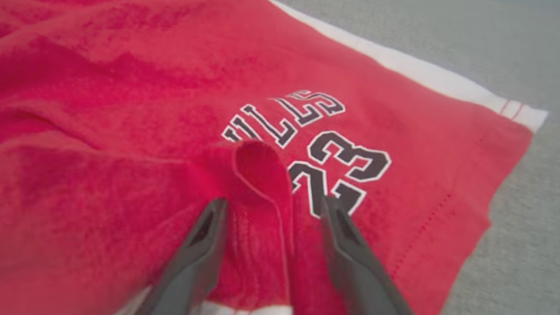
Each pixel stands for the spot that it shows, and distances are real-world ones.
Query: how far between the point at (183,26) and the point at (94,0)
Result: 2.2 inches.
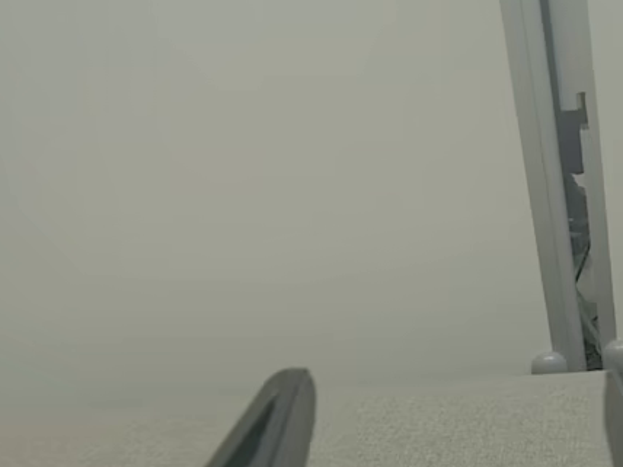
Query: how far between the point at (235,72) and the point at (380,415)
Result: 16.2 inches.
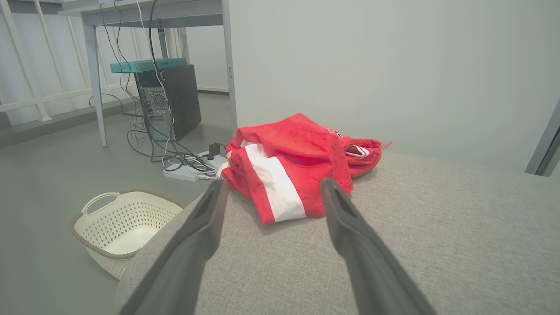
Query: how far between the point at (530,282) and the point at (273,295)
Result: 9.5 inches.
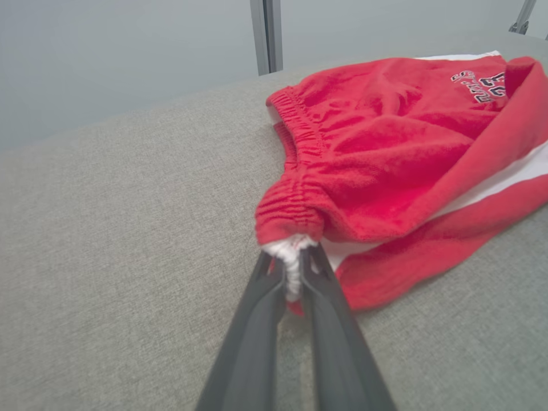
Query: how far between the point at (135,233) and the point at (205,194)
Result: 1.9 inches.
